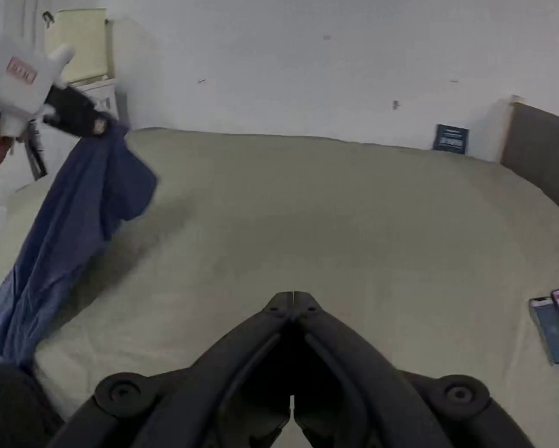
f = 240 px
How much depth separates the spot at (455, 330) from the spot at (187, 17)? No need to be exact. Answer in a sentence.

How much farther the spot at (187, 17) is than the spot at (455, 330) from the camera: 618 millimetres.

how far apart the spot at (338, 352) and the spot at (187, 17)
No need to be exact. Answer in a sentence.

distance from the spot at (338, 352) to the spot at (187, 17) is roughly 1463 millimetres

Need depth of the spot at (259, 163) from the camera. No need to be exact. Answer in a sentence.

From the lens, the spot at (259, 163) is about 782 millimetres away.

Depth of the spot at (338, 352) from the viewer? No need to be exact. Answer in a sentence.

The spot at (338, 352) has a depth from the camera of 70 millimetres.

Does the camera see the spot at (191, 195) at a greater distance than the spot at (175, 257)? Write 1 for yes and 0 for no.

1

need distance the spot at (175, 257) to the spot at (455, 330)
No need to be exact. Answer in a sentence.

In the real scene, the spot at (175, 257) and the spot at (455, 330) are separated by 478 millimetres, point to point.

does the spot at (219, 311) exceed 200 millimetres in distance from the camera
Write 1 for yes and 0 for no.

1

